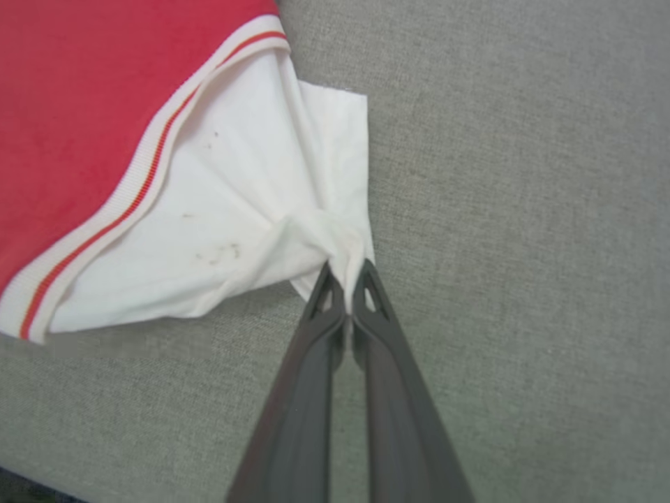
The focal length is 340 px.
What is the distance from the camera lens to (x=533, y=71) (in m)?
0.168

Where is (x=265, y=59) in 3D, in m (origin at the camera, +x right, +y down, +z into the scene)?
(-0.030, -0.085, 0.148)

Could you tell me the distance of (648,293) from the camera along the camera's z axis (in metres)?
0.147

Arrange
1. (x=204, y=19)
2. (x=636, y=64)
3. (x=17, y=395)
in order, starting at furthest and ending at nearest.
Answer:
(x=636, y=64)
(x=204, y=19)
(x=17, y=395)

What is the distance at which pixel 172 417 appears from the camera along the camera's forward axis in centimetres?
12.7

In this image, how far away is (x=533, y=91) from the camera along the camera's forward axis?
0.541 ft

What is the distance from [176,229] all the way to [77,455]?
0.091m

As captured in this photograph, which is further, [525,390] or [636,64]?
[636,64]

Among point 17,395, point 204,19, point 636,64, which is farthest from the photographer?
point 636,64

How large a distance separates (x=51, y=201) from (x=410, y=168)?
0.150 metres

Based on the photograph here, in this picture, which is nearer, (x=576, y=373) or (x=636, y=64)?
(x=576, y=373)

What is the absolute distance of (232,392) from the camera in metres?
0.130

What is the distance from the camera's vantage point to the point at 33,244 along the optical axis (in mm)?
133

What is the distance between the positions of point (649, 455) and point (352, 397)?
0.441 feet

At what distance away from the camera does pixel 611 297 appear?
0.479 ft

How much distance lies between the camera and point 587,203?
0.152 metres

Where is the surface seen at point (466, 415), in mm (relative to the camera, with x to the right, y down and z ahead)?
(54, 67, 136)

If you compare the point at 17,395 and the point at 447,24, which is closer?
the point at 17,395

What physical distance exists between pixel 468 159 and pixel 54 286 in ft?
0.590

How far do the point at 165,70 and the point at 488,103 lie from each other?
15.0cm

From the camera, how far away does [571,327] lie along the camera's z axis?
143 mm

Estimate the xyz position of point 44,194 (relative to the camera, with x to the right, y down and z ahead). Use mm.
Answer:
(-118, -23, 137)

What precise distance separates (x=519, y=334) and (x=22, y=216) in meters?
0.210
